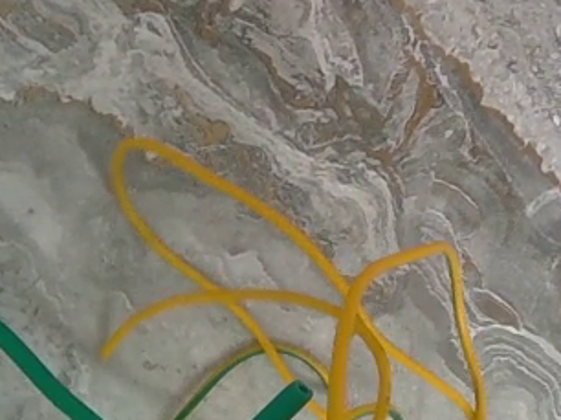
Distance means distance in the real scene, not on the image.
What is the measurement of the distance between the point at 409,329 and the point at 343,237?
2.7cm

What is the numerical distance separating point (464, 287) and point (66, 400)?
0.089 m

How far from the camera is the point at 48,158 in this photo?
0.128 metres

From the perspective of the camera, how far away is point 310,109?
148mm

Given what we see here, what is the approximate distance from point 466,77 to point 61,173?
0.299 feet

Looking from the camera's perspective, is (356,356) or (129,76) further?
(356,356)

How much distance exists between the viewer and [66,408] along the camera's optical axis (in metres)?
0.131

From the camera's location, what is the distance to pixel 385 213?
0.156 meters

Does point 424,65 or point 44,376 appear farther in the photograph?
point 424,65

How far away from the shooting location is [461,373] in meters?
0.166

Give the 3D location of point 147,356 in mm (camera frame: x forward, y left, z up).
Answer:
(136, 25, -27)

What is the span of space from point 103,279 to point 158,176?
0.021 meters

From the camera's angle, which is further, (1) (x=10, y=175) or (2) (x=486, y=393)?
(2) (x=486, y=393)

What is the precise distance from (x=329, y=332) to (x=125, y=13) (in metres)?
0.075

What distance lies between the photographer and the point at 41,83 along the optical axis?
127 mm

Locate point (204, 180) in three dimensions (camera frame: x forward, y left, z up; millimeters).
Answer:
(138, 14, 6)

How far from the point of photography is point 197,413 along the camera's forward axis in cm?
14.0

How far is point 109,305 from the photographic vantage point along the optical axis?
13.3 cm

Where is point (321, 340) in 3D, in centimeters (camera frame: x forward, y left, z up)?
(15.1, -0.9, -2.7)

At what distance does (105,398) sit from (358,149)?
7.0cm

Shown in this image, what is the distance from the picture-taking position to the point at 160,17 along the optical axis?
0.135 m
